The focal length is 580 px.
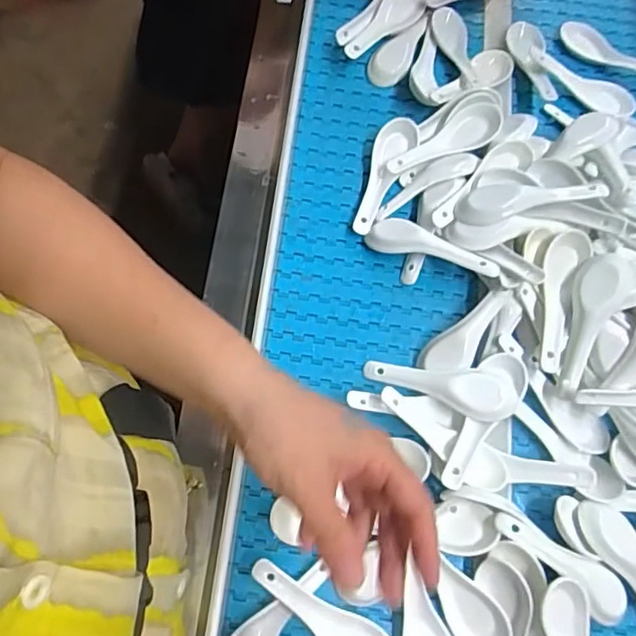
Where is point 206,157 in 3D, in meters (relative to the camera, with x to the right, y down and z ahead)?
(-0.230, -0.330, 1.184)

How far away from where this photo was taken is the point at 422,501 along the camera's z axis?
0.959ft

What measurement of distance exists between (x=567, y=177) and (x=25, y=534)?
0.515 m

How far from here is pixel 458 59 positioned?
623 mm

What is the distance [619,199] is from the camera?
52.7 centimetres

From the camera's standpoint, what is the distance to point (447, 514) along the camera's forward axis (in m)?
0.458

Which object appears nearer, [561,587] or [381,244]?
[561,587]

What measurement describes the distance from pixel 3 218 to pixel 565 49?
2.033ft

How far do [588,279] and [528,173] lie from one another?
12.1 centimetres

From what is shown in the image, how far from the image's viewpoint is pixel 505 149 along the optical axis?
0.564 metres

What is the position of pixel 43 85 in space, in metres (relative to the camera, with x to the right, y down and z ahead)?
(-0.747, -0.634, 1.547)

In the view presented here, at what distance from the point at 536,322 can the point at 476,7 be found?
0.395 m

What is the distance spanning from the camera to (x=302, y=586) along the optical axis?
436 mm

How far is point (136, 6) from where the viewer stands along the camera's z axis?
63.32 inches

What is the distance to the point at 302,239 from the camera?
0.548m

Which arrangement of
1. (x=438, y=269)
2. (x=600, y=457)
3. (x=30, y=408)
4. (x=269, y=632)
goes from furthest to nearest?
(x=438, y=269)
(x=600, y=457)
(x=269, y=632)
(x=30, y=408)

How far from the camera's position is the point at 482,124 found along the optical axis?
58.4 cm

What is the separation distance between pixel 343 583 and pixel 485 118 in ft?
1.562

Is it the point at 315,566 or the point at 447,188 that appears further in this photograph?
the point at 447,188

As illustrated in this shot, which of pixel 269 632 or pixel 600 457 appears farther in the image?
pixel 600 457

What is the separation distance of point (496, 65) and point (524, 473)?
0.424 m

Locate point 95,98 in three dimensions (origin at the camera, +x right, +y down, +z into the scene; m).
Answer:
(-0.594, -0.587, 1.521)

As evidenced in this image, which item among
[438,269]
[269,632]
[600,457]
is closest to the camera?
[269,632]
